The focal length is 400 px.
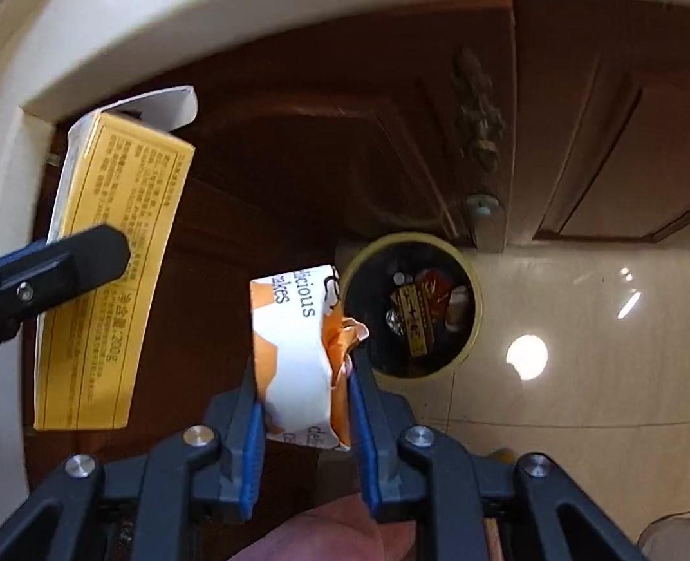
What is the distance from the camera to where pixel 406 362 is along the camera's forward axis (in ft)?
2.453

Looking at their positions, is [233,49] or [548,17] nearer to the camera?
[548,17]

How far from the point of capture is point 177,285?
1.454 feet

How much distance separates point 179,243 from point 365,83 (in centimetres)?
31.5

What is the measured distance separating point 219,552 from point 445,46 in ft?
2.254

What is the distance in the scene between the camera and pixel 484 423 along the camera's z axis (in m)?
0.778

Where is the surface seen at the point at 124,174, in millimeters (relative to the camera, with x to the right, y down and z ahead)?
(-73, -35, 114)

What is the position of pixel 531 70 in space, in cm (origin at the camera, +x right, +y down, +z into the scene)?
(11.3, -11.9, 18.9)

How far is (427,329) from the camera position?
78.0 cm

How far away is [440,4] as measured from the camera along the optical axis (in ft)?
0.456

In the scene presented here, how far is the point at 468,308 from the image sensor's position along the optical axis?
693 mm

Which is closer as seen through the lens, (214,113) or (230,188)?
(214,113)

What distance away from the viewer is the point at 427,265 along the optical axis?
77.3cm

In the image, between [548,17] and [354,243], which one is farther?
[354,243]

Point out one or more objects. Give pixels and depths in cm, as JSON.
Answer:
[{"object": "floor", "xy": [596, 330], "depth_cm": 71.1}, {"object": "wrapper", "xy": [303, 356], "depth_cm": 10.1}, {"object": "round bin", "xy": [412, 308], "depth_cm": 79.0}]

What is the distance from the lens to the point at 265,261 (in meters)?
0.623

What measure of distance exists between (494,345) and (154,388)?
2.149 ft

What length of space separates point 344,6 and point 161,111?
0.304 feet
